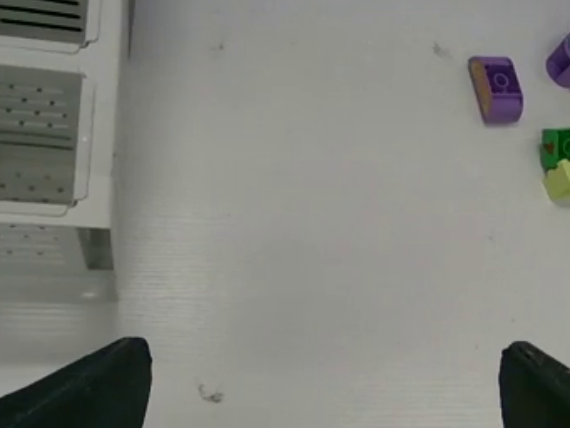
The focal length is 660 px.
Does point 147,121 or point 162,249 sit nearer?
point 162,249

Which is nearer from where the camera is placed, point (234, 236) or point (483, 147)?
point (234, 236)

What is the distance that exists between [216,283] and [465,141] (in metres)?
0.243

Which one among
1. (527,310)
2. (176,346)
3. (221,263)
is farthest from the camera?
(527,310)

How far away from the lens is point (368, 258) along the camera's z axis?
1.595 ft

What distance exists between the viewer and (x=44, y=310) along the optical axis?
429mm

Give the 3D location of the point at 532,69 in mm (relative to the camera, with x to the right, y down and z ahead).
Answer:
(226, -132, 593)

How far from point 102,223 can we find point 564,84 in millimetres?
451

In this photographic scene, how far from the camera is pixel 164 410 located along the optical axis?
41.7cm

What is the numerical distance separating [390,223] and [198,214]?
0.475 ft

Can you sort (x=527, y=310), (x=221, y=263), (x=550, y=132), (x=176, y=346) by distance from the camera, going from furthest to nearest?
(x=550, y=132)
(x=527, y=310)
(x=221, y=263)
(x=176, y=346)

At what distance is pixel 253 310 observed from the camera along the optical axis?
0.454m

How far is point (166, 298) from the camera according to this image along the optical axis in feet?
1.464

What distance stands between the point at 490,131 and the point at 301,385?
27.5 centimetres

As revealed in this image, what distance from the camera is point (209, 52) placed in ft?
1.742

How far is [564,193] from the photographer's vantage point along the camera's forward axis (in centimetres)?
52.9

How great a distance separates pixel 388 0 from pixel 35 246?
380 mm

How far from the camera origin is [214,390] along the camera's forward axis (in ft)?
1.401

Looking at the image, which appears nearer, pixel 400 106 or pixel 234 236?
pixel 234 236

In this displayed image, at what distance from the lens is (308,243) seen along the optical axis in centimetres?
48.1

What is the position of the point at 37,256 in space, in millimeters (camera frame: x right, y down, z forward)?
(-139, 25, 381)

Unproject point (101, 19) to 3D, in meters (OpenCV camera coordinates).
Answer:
(-0.097, -0.103, 0.370)

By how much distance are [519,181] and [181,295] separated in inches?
11.58
